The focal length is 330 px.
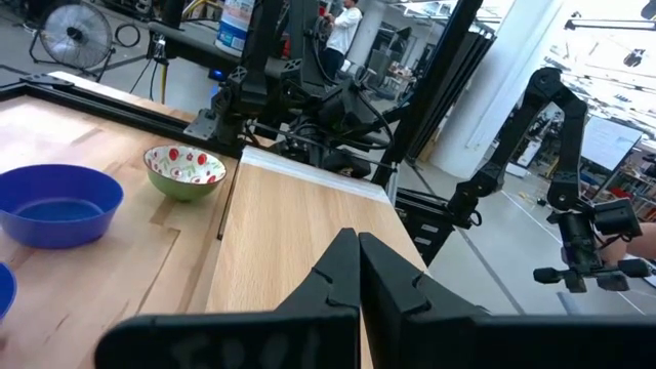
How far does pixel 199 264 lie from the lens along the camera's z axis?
16.42 inches

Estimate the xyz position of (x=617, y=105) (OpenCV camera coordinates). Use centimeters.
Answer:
(369.2, -106.7, 422.8)

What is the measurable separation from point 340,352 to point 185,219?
49.3 centimetres

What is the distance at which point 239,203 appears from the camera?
0.984 ft

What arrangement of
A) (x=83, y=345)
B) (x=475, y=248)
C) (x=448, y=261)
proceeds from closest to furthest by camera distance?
(x=83, y=345) < (x=448, y=261) < (x=475, y=248)

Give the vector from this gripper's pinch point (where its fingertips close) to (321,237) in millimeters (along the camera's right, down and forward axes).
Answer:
(-19, 26, 193)

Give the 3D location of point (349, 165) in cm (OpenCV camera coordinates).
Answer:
(2.6, -3.2, 47.5)

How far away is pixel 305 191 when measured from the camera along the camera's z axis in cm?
37.1

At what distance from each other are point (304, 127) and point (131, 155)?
0.308 m

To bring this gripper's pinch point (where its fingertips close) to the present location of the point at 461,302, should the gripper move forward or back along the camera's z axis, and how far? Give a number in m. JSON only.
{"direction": "back", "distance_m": 0.046}

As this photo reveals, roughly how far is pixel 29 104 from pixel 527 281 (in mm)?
3232

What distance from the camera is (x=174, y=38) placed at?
36.38 inches

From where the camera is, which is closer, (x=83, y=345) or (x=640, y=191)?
(x=83, y=345)

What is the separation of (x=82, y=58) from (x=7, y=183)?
11.065ft

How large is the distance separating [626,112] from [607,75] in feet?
1.741

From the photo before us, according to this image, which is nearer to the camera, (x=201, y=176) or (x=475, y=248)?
(x=201, y=176)

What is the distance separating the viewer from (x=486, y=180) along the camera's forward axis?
2.631 ft

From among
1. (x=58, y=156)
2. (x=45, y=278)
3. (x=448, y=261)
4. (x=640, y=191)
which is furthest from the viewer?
(x=640, y=191)

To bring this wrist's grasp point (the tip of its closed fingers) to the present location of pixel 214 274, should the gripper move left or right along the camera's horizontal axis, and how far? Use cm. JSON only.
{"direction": "left", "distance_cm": 8.6}

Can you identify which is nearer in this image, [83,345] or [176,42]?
[83,345]

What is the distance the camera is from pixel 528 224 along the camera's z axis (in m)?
4.131

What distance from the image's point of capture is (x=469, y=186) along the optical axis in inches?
32.48

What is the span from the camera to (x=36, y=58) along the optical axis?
2788 millimetres

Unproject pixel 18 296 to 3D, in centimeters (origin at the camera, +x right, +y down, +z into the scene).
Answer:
(-28.6, 10.0, 30.1)

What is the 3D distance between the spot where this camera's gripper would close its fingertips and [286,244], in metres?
0.172

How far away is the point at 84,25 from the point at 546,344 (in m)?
3.827

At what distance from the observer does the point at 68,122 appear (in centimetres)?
58.5
